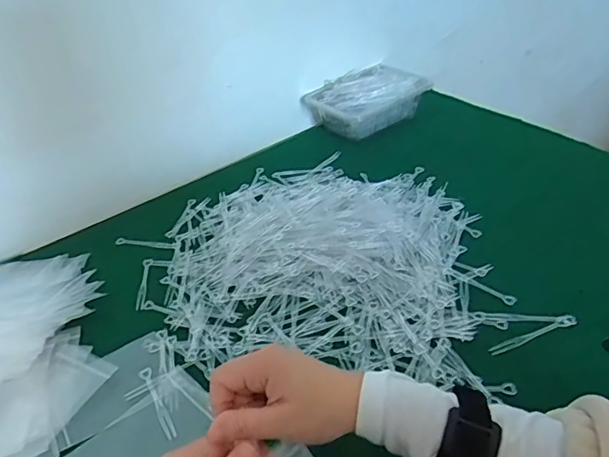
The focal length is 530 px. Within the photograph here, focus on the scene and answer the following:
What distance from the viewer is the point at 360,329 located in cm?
51.8

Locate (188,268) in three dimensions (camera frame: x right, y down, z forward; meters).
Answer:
(-0.137, 0.047, 0.622)

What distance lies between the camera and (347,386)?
1.225 ft

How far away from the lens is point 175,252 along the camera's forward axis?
2.127ft

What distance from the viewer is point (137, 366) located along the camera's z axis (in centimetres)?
51.6

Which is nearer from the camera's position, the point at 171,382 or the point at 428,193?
the point at 171,382

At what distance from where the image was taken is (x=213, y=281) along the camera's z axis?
0.595 m

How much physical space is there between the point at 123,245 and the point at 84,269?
6.3 centimetres

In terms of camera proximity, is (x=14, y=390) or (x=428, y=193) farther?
(x=428, y=193)

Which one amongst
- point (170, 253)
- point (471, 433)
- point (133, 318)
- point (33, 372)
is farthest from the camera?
point (170, 253)

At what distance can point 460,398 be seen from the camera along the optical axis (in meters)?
0.375

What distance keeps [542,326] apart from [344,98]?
0.456 meters

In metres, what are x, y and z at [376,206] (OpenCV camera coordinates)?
(0.087, -0.026, 0.637)

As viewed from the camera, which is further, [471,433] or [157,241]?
[157,241]

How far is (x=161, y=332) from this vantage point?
54.8cm

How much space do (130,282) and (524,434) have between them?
1.459 ft

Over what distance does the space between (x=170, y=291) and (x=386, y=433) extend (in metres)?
0.320

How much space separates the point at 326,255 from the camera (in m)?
0.587

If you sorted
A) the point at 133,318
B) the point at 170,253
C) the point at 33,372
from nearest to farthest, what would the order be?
the point at 33,372 < the point at 133,318 < the point at 170,253

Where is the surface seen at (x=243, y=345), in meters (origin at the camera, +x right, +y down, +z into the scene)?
(-0.060, 0.116, 0.521)

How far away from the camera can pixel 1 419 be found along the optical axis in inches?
18.56

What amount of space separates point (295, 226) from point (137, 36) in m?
0.513

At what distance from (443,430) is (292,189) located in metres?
0.418
